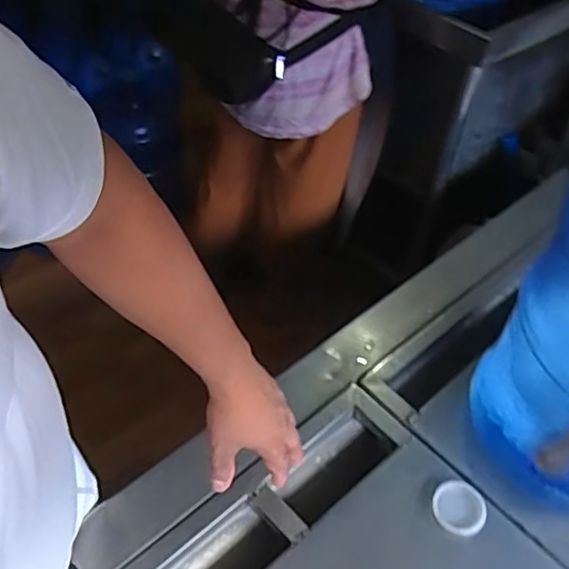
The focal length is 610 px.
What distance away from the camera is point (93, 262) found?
45.8cm

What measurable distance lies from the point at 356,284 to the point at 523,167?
0.526m

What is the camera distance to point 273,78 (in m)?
1.205

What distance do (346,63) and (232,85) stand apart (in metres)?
0.264

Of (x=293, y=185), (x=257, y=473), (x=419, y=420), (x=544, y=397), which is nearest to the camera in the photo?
(x=544, y=397)

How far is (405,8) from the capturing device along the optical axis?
3.889ft

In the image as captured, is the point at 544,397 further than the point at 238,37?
No

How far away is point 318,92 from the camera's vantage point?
1.199 meters

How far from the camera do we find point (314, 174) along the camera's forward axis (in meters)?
1.447

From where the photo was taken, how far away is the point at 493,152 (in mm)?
1539

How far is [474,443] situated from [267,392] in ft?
1.145

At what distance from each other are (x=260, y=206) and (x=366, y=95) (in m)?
0.513

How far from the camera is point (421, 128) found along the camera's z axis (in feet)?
4.463

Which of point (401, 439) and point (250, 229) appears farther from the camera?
point (250, 229)

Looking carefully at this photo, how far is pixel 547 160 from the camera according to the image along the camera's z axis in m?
1.680

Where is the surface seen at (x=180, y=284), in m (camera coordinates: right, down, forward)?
(-0.083, 0.000, 0.485)

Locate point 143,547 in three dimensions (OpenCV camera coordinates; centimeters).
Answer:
(-15.9, 29.8, 69.4)

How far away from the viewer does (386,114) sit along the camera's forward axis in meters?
1.378

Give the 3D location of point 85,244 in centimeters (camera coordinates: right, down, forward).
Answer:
(-14.6, -2.9, 44.7)

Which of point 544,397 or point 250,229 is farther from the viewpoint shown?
point 250,229

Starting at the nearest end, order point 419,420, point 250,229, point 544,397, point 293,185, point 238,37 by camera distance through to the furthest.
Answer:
point 544,397 < point 419,420 < point 238,37 < point 293,185 < point 250,229

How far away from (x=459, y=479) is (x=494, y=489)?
0.142ft

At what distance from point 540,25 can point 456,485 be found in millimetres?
955
